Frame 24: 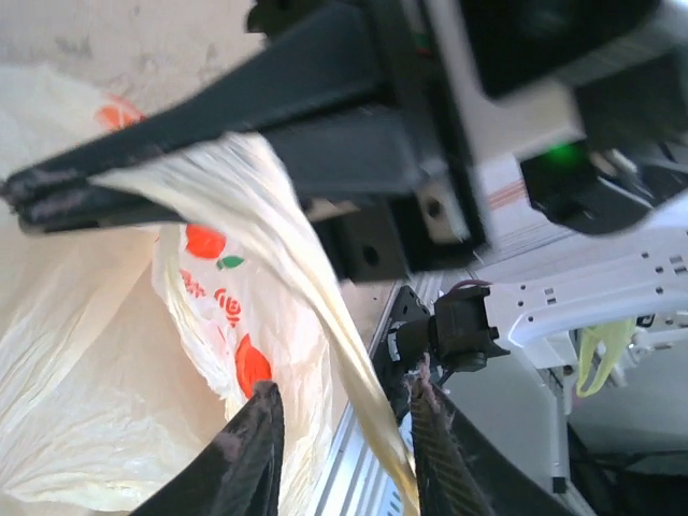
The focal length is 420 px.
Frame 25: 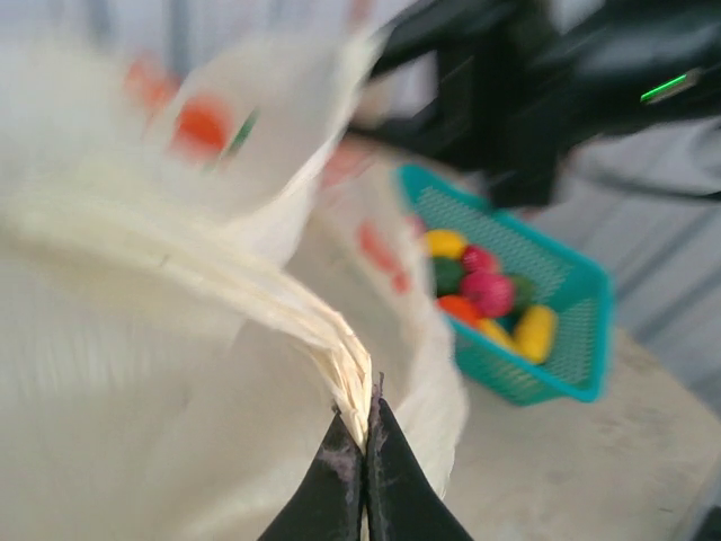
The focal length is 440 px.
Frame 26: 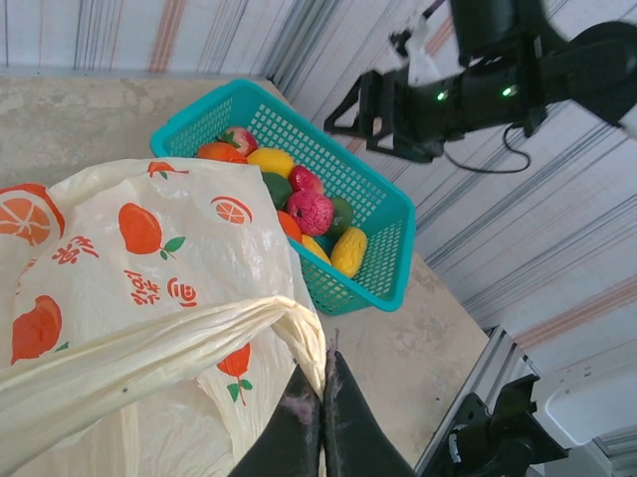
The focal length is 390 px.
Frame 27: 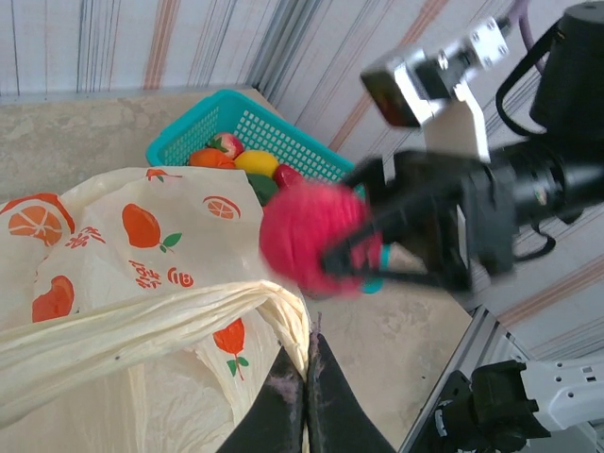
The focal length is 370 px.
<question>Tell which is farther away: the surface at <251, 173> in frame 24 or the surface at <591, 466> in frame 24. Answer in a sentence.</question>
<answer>Seen from the camera, of the surface at <251, 173> in frame 24 and the surface at <591, 466> in frame 24 the further one is the surface at <591, 466> in frame 24.</answer>
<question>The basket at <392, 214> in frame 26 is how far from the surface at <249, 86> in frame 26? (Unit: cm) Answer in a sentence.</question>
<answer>A straight line from the surface at <249, 86> in frame 26 to the basket at <392, 214> in frame 26 would be 30.6 cm long.</answer>
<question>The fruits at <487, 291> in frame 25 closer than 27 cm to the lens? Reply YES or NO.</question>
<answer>NO</answer>
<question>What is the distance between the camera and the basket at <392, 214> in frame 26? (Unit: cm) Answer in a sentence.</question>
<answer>The depth of the basket at <392, 214> in frame 26 is 64.7 cm.</answer>
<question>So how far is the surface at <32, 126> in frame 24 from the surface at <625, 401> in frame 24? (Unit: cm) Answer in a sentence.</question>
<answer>Measured in 3D, the distance from the surface at <32, 126> in frame 24 to the surface at <625, 401> in frame 24 is 272.2 cm.</answer>
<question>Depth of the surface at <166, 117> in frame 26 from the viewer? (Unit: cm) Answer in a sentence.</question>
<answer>The estimated depth of the surface at <166, 117> in frame 26 from the camera is 61.4 cm.</answer>
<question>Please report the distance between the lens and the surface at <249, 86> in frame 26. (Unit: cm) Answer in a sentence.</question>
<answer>The estimated depth of the surface at <249, 86> in frame 26 from the camera is 59.7 cm.</answer>
